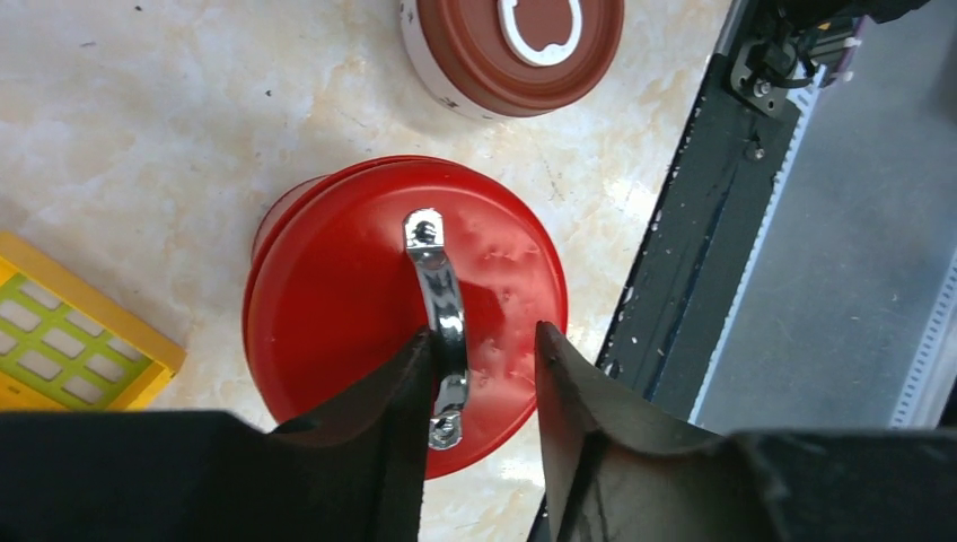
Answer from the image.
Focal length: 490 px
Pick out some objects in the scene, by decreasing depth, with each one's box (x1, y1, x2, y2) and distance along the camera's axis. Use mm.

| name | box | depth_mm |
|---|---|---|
| brown lidded jar | [400, 0, 624, 120] | 241 |
| yellow plastic basket | [0, 231, 185, 411] | 239 |
| red pot with lid | [243, 156, 568, 478] | 138 |

